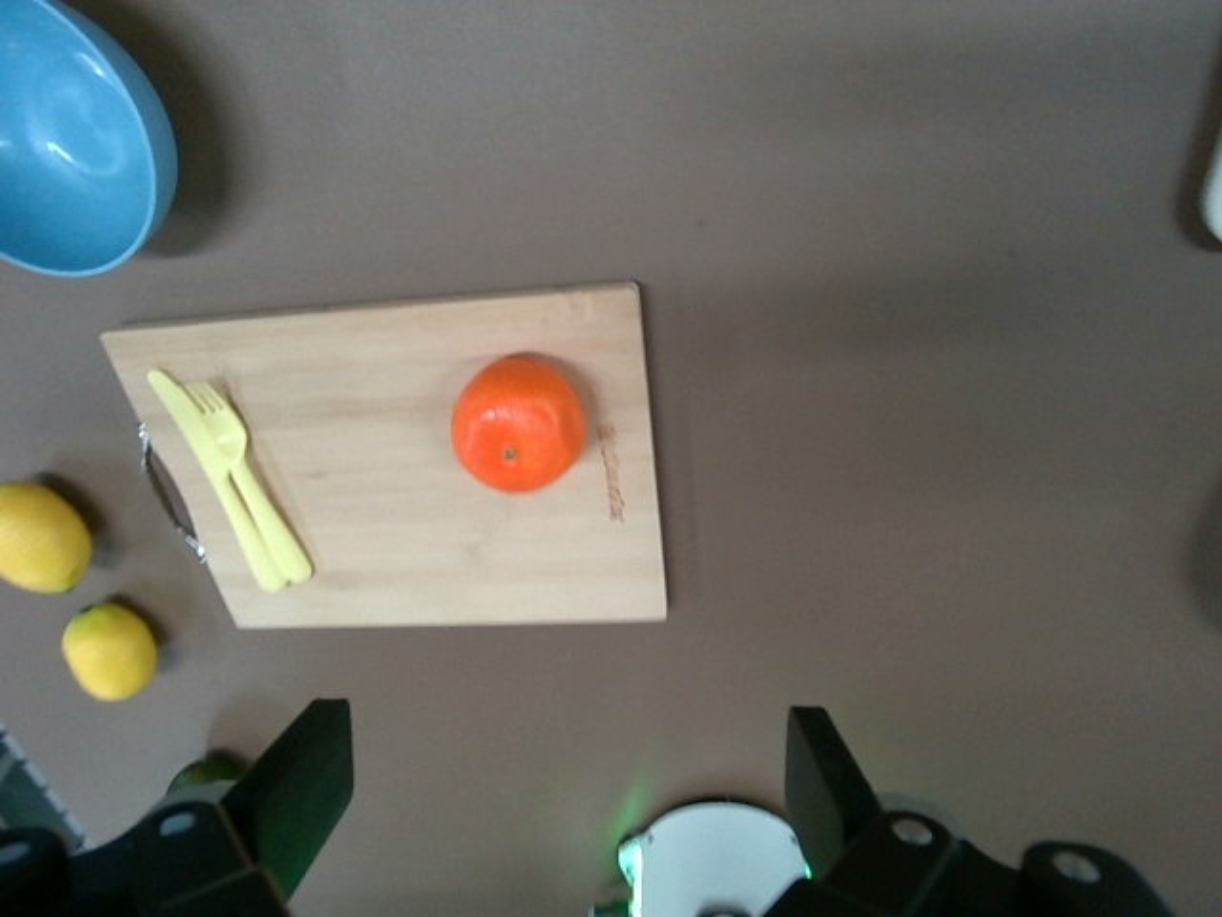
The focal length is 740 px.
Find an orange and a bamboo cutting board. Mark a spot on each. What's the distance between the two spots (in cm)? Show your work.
Orange: pixel (520, 419), depth ≈ 39.3 cm
Bamboo cutting board: pixel (346, 392), depth ≈ 45.7 cm
Difference across the image ≈ 11.8 cm
Depth difference = 45.7 - 39.3 = 6.4 cm
Distance = sqrt(difference across the image^2 + depth difference^2) = sqrt(11.8^2 + 6.4^2) = 13.4 cm
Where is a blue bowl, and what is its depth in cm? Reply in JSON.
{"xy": [86, 138], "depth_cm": 39.2}
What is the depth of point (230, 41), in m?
0.374
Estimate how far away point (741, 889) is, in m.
0.590
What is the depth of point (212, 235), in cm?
42.5
